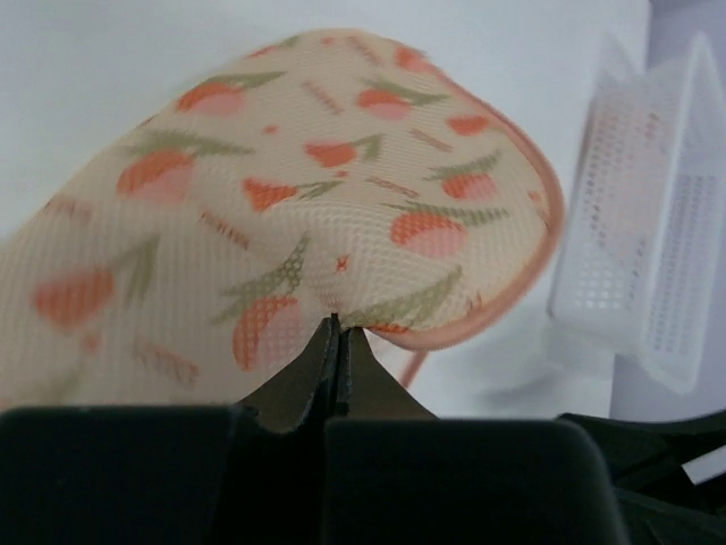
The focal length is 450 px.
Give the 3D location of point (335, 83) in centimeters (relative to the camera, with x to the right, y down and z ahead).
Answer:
(-1.4, -10.3, 23.8)

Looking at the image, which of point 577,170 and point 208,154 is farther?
point 577,170

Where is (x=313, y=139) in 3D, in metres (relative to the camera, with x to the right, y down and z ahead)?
(-0.023, -0.066, 0.215)

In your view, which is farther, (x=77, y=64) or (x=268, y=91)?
(x=268, y=91)

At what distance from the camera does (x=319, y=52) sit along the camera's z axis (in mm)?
245

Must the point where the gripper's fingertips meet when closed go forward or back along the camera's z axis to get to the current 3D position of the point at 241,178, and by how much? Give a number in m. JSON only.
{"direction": "forward", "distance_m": 0.041}

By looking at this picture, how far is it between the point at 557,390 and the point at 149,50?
519mm

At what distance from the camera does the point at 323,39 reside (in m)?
0.25

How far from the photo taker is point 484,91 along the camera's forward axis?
37.4 centimetres

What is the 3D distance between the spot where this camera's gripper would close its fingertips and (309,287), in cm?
1.8

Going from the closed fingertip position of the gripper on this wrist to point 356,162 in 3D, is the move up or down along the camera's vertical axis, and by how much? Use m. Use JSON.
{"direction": "up", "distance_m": 0.071}

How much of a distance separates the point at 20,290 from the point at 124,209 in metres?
0.05

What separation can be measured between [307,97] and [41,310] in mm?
154

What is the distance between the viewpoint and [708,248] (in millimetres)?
581

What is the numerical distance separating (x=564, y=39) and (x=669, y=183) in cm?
18.8

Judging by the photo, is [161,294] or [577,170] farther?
[577,170]

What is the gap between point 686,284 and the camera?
0.58m

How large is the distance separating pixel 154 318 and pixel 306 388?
0.365 feet

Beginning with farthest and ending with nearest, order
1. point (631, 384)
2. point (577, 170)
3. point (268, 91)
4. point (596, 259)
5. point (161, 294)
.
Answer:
point (631, 384)
point (577, 170)
point (596, 259)
point (268, 91)
point (161, 294)

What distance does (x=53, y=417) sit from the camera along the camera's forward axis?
0.03 m

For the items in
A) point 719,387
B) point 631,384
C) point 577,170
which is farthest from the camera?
point 631,384

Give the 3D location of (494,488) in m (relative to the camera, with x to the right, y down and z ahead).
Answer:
(0.009, 0.014, 0.030)

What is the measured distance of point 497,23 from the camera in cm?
37.9

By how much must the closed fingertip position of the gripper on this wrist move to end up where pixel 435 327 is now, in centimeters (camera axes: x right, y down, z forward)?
(3.0, 0.0, -0.2)

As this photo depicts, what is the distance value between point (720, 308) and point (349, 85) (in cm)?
64.3

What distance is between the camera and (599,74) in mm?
530

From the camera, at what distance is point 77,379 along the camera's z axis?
0.17 meters
